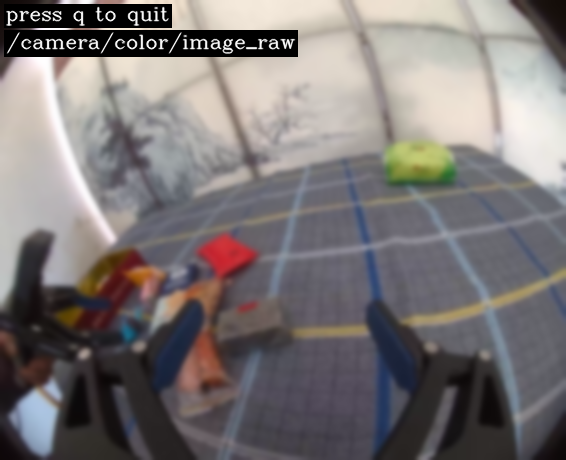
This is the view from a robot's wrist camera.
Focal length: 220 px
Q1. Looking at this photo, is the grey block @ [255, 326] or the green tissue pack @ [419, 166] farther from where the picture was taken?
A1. green tissue pack

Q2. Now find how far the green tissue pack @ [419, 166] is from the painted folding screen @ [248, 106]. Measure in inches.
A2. 23.1

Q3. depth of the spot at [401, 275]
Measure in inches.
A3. 7.4

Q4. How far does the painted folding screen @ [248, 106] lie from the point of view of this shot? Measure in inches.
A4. 25.0

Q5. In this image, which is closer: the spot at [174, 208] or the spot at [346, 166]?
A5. spot at [346, 166]

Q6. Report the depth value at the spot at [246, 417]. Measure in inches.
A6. 4.7

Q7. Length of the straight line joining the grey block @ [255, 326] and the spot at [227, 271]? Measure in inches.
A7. 4.7

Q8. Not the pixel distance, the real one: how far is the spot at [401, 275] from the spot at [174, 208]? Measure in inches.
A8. 29.1

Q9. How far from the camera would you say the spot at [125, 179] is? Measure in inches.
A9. 32.2

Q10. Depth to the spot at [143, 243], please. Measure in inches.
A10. 20.3

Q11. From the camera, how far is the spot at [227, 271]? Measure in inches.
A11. 10.5

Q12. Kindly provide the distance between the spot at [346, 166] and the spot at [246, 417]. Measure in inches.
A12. 20.6

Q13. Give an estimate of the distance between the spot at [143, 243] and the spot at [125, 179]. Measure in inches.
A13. 22.5

